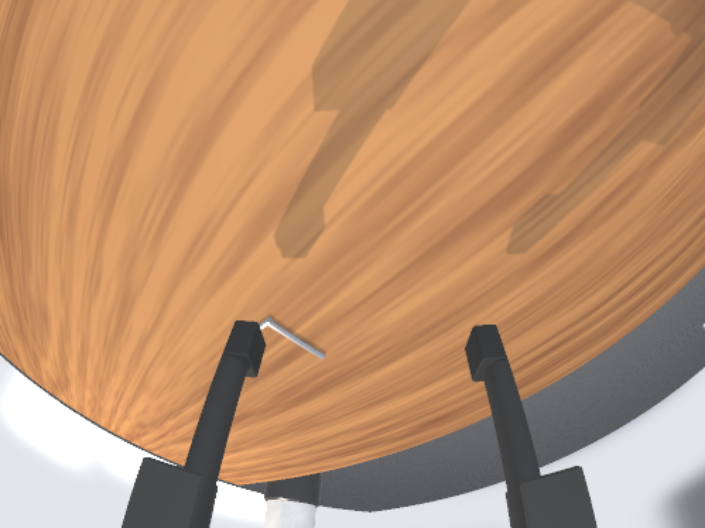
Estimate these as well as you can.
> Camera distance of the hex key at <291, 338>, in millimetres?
The hex key at <291, 338> sits about 142 millimetres away.
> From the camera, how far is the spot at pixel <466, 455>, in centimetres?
Roughly 226.0 centimetres.
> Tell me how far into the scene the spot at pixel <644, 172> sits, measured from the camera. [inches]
About 3.4 inches from the camera.
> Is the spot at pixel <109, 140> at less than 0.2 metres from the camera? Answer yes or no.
Yes
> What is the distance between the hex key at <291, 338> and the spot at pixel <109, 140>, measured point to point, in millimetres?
That's roughly 114 millimetres.
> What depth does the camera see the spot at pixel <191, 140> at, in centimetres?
Roughly 8.8 centimetres from the viewpoint.
